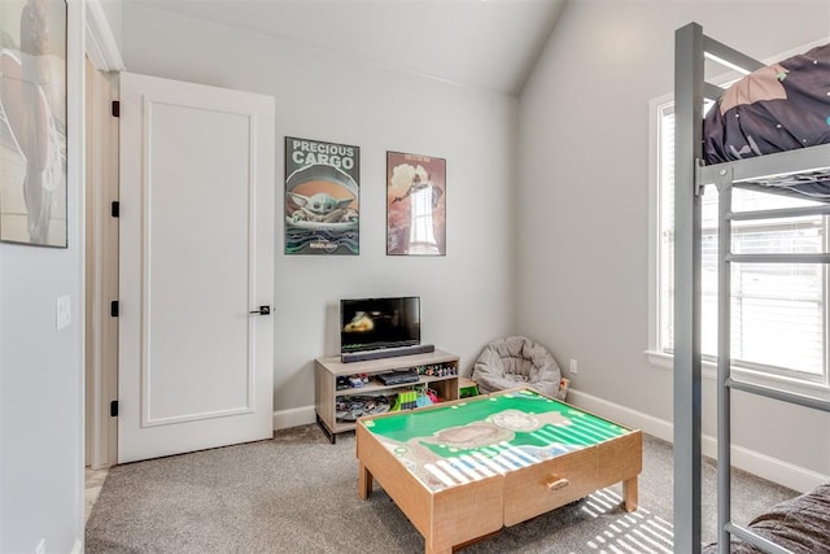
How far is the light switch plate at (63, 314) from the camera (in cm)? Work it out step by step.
Edge pixels: (64, 295), (63, 329)
Physical span: about 12.1 cm
Span in the image = sqrt((64 - 63)^2 + (329 - 295)^2) = 34 px
Focal length: about 410 px
Distance from the camera = focal length * physical span / span in the image = 410 * 12.1 / 34 = 145.9 cm
